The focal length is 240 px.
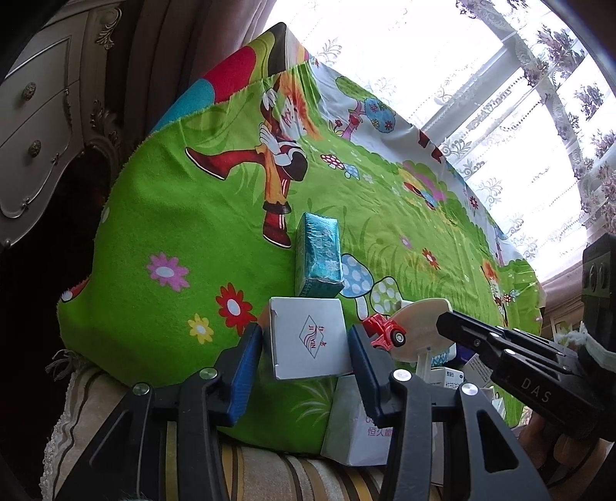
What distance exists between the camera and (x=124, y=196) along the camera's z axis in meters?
0.103

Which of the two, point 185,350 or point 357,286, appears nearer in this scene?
point 185,350

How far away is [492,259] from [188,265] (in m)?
0.732

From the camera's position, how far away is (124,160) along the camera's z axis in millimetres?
413

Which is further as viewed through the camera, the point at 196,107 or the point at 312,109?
the point at 312,109

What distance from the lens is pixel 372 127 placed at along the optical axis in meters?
0.438

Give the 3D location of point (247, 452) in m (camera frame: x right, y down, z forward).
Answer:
(-0.034, 0.112, 0.108)

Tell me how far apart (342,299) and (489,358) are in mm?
127

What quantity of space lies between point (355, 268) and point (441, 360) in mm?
134

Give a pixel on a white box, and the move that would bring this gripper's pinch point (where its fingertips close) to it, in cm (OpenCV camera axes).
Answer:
[308,337], offset (0.2, 0.0, -1.9)

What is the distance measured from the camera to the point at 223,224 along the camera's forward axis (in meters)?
0.155

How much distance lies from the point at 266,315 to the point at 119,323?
8.0 cm

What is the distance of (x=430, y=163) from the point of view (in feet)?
1.650

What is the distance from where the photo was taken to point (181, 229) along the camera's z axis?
0.126 m

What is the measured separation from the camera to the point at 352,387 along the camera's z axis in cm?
14.2

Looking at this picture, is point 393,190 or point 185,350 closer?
point 185,350

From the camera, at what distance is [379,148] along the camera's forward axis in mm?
439

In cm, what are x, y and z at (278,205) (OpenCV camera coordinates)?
(-2.4, -5.7, 22.0)
